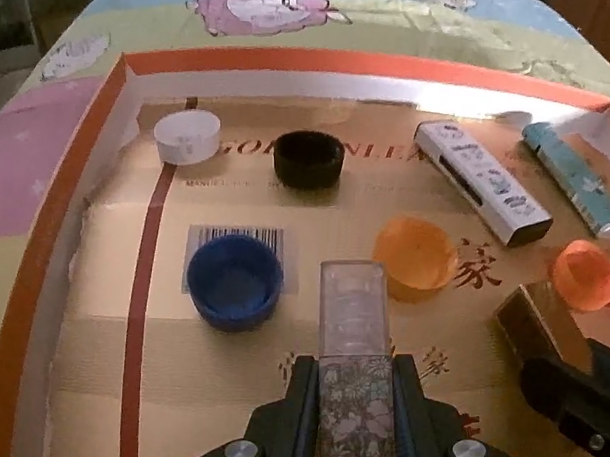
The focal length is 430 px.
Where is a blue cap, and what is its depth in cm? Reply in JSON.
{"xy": [234, 278], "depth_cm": 13.4}
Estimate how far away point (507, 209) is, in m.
0.17
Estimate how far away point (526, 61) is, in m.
0.32
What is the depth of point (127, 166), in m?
0.17
